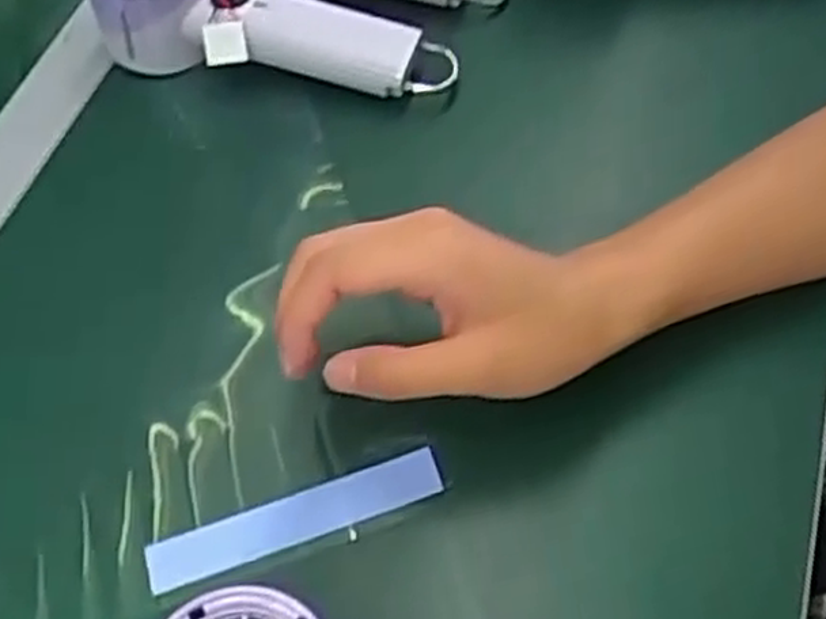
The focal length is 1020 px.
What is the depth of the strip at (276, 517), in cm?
40.9
